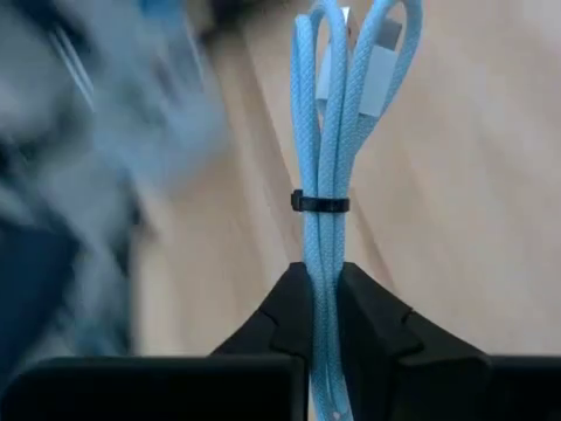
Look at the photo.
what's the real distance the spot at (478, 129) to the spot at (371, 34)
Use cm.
about 20 centimetres
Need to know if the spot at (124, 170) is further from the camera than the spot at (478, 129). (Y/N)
Y
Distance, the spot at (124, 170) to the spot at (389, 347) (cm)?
about 39 centimetres
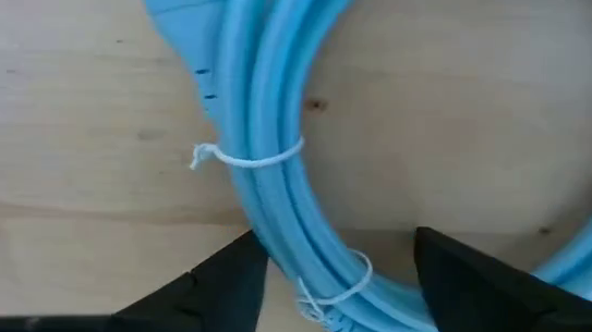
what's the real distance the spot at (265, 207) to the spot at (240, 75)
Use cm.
about 3 centimetres
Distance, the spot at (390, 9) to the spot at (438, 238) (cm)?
about 6 centimetres
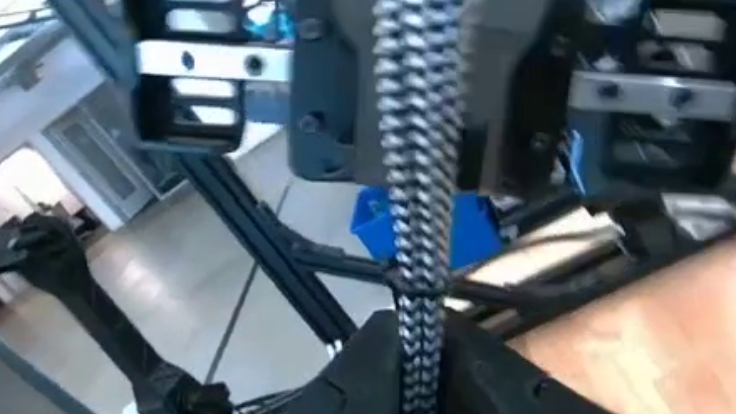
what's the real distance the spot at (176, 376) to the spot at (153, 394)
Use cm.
about 4 centimetres
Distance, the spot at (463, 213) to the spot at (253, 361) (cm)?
about 134 centimetres
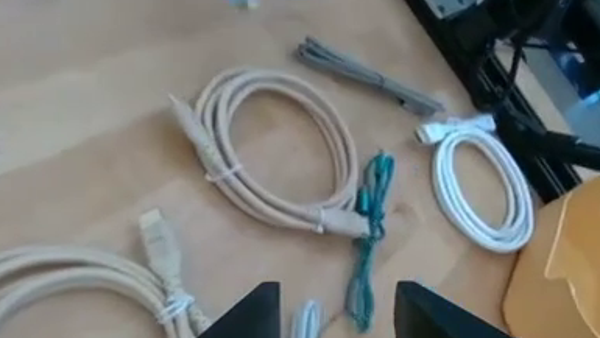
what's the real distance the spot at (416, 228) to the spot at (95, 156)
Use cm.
about 27 centimetres
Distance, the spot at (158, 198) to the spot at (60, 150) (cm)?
about 6 centimetres
